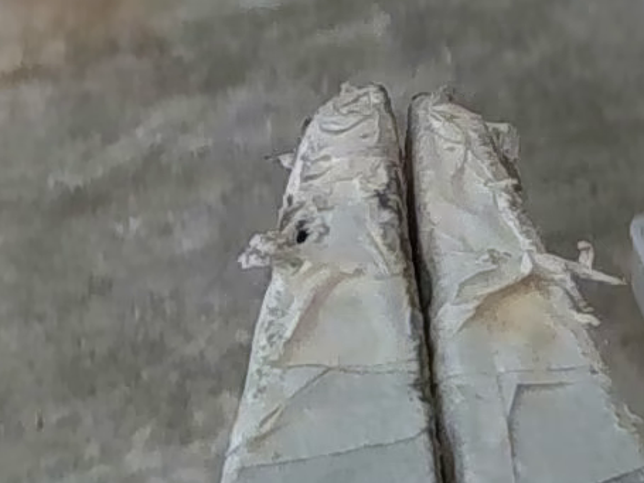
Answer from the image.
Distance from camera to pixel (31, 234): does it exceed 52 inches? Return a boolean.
False
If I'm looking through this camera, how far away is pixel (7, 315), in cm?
90.8 centimetres or so.
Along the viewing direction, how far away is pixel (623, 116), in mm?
Maybe 985 millimetres.
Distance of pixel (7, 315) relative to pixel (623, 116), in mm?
It's about 673 millimetres.
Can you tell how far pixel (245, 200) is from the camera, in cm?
Maybe 96.3 centimetres.
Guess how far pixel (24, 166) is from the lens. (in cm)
The camera is 102.8 centimetres from pixel (24, 166).
